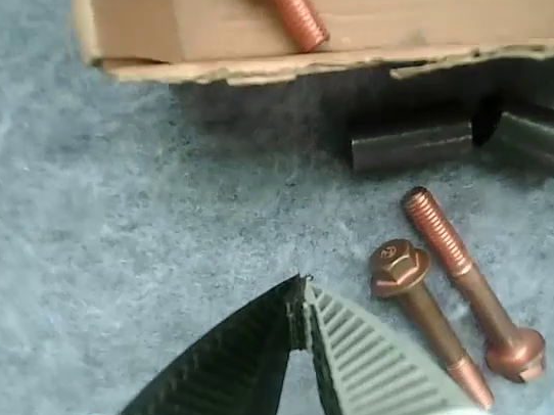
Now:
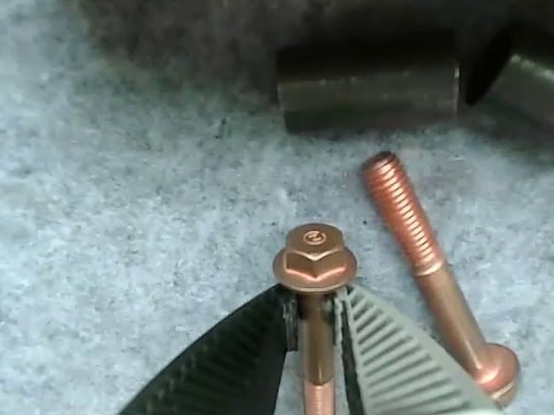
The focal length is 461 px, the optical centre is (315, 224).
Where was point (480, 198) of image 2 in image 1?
[487, 215]
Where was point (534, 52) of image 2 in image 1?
[515, 109]
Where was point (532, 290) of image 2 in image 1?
[532, 283]
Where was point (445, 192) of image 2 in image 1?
[460, 213]
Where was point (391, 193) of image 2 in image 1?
[427, 216]
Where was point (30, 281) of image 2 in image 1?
[121, 323]
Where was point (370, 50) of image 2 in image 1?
[410, 114]
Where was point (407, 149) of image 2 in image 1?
[431, 183]
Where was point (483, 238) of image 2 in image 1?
[493, 245]
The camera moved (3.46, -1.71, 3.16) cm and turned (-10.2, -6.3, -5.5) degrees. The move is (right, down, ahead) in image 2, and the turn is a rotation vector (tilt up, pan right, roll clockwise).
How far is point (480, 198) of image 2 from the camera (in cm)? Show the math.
In image 1: (487, 215)
Lens distortion: small
Without the rotation = (487, 215) rotated by (10.2, 6.3, 5.5) degrees = (555, 150)
Disparity in x = 555 - 480 = 75 px
Pixels from centre = 555 - 315 = 240 px
Depth = (focal length × move right - pixels from centre × move ahead) / disparity = (461 × 3.46 - 240 × 3.16) / 75 = (1595.06 - 758.4) / 75 = 836.66 / 75 = 11.2 cm
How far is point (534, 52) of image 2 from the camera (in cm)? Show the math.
In image 1: (515, 109)
Lens distortion: small
Without the rotation = (515, 109) rotated by (10.2, 6.3, 5.5) degrees = (609, 32)
Disparity in x = 609 - 534 = 75 px
Pixels from centre = 609 - 315 = 294 px
Depth = (focal length × move right - pixels from centre × move ahead) / disparity = (461 × 3.46 - 294 × 3.16) / 75 = (1595.06 - 929.04) / 75 = 666.02 / 75 = 8.9 cm
